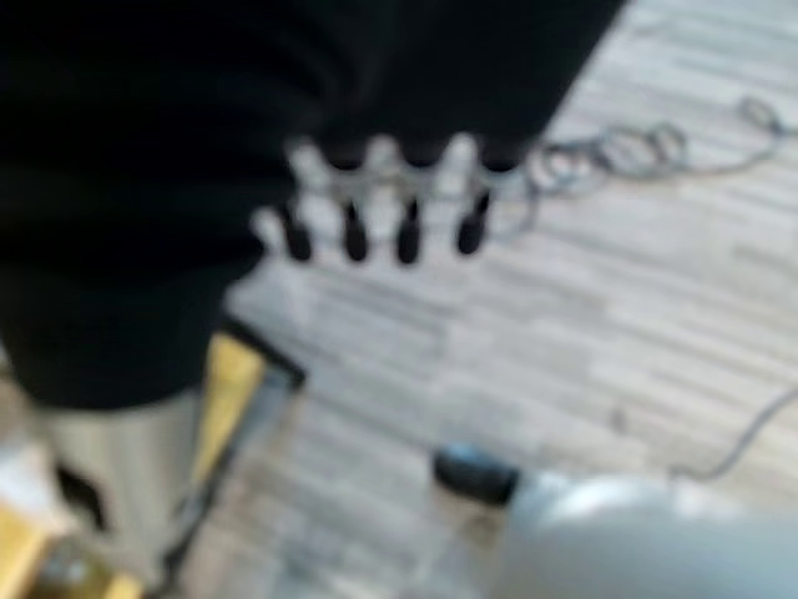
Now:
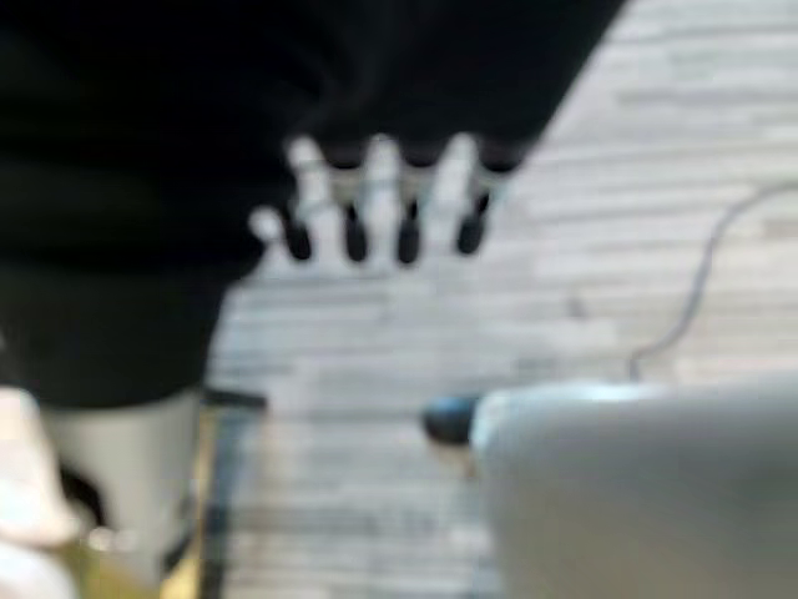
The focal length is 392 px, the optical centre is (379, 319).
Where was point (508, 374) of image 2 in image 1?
[529, 451]
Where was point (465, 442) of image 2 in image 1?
[465, 494]
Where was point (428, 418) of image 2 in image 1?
[438, 456]
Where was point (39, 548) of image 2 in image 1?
hidden
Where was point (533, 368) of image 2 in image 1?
[554, 456]
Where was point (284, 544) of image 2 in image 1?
[268, 508]
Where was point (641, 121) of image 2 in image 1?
[745, 277]
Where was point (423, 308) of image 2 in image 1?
[475, 357]
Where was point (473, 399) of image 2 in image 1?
[488, 459]
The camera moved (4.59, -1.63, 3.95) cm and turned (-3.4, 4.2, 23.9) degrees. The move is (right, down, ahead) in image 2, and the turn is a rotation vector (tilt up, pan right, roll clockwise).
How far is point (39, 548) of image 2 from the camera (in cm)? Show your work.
Match in image 1: hidden, so can't triangulate
Depth by eye ≈ 25.8 cm
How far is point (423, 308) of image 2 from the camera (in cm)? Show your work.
Match in image 1: (475, 357)
Lens distortion: small
Without the rotation = (475, 357) rotated by (3.4, -4.2, -23.9) degrees = (448, 298)
Shift in x = 448 - 423 = 25 px
Pixels from centre = 448 - 379 = 69 px
Depth = (focal length · move right - pixels from centre · move ahead) / shift = (392 · 4.59 - 69 · 3.95) / 25 = (1799.28 - 272.55) / 25 = 1526.73 / 25 = 61.1 cm
